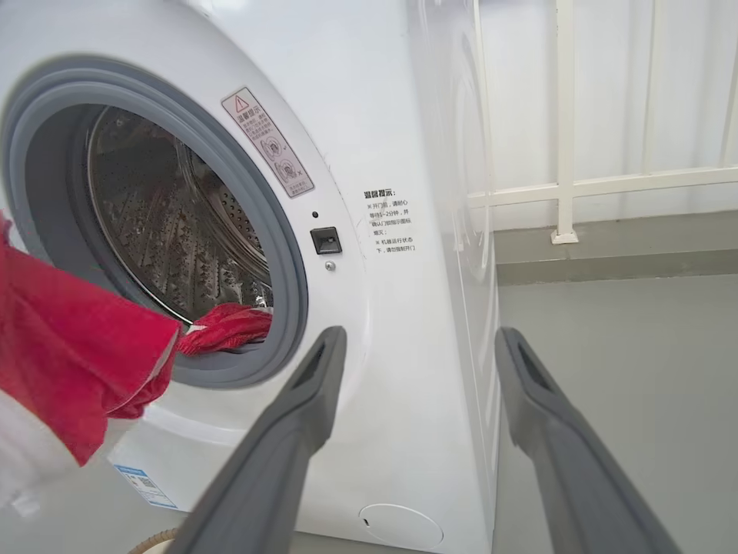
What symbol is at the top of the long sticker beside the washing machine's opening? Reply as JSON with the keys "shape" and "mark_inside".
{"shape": "triangle", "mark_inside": "exclamation mark"}

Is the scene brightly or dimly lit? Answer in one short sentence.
The scene is brightly lit.

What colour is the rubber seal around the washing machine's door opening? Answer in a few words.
Grey

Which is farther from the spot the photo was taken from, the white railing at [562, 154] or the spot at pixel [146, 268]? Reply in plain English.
Probably the white railing at [562, 154].

